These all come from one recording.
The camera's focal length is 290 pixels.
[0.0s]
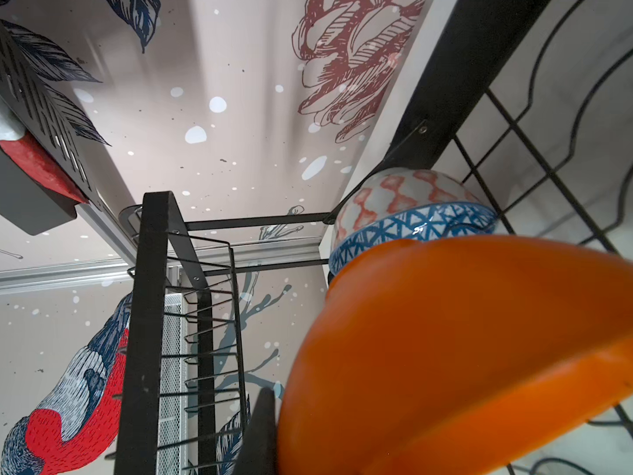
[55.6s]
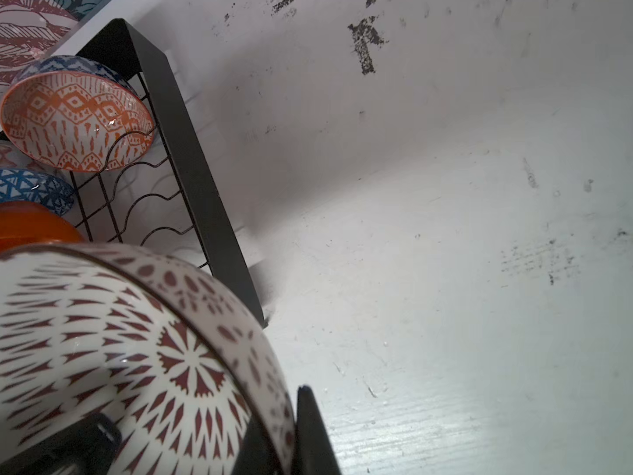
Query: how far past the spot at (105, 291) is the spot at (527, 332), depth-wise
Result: 4.9 inches.
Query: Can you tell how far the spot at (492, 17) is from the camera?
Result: 9.2 inches.
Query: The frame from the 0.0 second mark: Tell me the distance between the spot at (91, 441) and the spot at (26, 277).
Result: 14.0 inches.
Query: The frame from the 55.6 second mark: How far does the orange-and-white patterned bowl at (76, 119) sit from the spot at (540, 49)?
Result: 16.2 inches.
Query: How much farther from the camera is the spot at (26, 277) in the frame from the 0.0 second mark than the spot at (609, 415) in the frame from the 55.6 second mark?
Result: 14.6 inches.
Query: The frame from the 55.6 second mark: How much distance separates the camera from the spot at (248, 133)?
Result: 11.1 inches.
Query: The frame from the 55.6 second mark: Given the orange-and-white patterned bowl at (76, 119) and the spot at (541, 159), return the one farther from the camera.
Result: The orange-and-white patterned bowl at (76, 119).
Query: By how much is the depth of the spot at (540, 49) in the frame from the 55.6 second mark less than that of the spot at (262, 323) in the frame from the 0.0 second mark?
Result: 17.7 inches.
